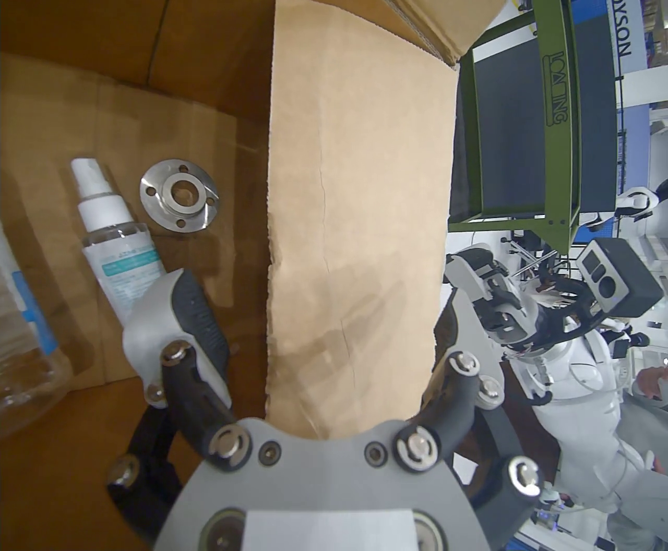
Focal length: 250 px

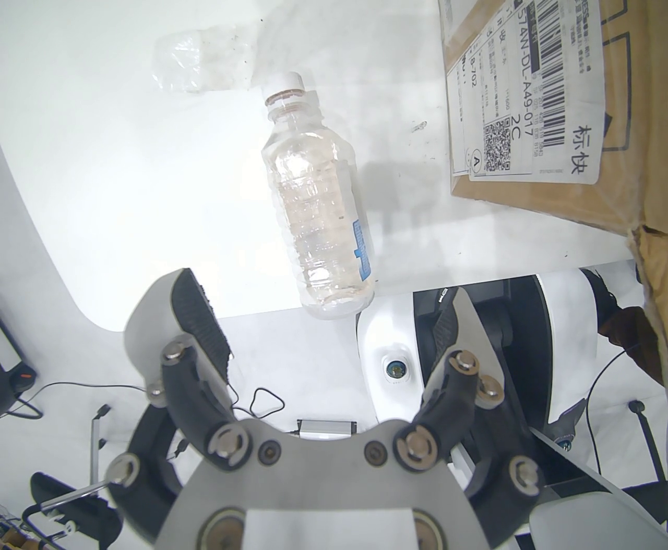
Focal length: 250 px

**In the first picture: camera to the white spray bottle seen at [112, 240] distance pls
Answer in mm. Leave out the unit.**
145

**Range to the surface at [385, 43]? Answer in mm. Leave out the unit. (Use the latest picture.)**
180

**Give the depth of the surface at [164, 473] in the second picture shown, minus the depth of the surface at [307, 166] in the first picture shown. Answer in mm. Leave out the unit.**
-56

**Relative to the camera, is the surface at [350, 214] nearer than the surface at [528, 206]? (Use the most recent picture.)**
Nope

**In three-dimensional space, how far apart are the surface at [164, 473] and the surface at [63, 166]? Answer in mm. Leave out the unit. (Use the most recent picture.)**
330

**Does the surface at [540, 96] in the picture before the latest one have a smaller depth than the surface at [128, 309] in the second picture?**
Nope

